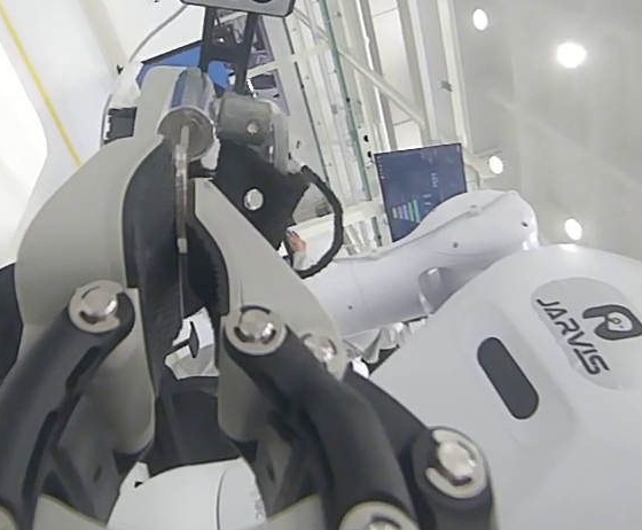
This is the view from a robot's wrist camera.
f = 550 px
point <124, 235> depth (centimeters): 10.0
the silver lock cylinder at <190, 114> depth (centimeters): 16.6
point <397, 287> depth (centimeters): 56.3
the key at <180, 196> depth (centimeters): 12.1
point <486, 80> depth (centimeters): 524.9
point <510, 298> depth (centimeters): 47.1
